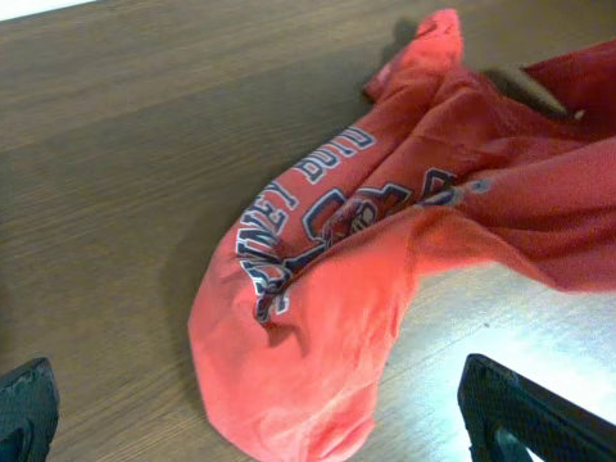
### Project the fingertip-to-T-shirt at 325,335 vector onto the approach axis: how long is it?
Approximately 17 cm

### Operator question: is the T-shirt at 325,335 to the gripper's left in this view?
No

